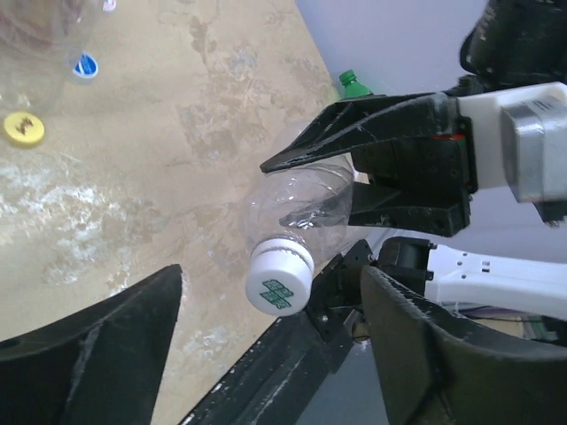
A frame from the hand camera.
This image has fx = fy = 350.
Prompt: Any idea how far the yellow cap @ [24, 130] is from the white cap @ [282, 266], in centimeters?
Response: 28.9 centimeters.

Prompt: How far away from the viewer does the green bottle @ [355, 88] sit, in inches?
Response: 26.8 inches.

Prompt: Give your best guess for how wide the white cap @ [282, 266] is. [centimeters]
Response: 2.8 centimeters.

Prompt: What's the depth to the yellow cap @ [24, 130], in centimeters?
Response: 29.9 centimeters.

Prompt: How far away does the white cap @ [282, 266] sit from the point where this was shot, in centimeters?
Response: 15.2 centimeters.

